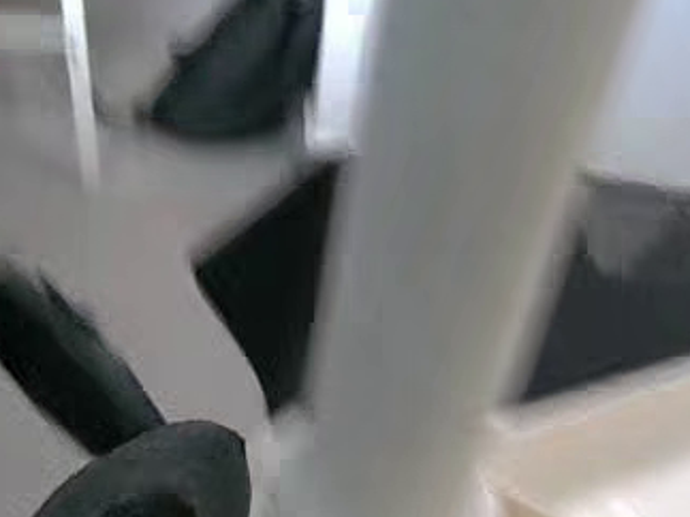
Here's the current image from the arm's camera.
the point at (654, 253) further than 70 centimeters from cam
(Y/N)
N
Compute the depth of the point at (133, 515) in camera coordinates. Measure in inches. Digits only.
3.0
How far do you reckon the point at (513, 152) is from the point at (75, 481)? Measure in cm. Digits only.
8.8
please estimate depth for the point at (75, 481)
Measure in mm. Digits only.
81
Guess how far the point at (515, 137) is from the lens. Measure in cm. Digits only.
13.9
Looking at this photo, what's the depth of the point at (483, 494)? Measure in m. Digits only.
0.187
